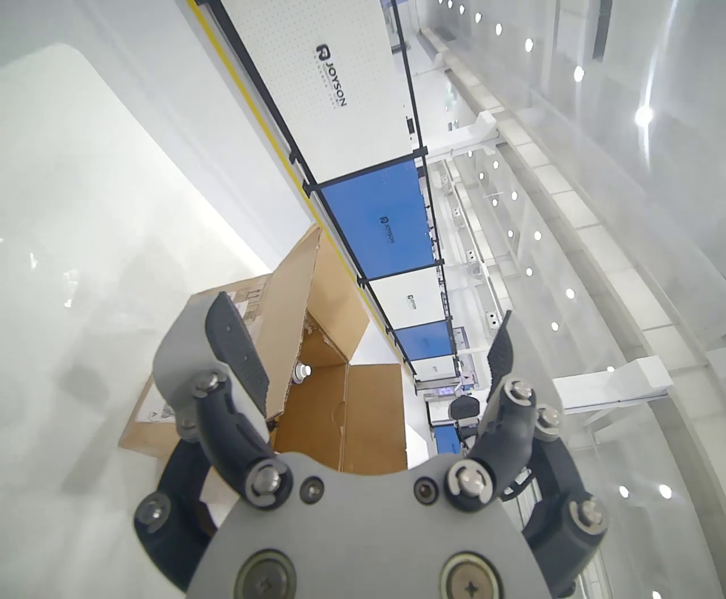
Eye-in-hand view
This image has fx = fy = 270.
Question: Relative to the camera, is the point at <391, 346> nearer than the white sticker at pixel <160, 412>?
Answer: no

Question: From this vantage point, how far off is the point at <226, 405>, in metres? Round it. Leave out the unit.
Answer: 0.07

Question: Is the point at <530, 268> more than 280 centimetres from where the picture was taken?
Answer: yes

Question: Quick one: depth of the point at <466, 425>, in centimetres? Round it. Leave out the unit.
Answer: 47

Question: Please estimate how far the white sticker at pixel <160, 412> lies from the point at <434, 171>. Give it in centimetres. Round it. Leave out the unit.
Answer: 780

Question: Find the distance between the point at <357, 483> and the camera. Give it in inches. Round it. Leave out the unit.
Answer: 2

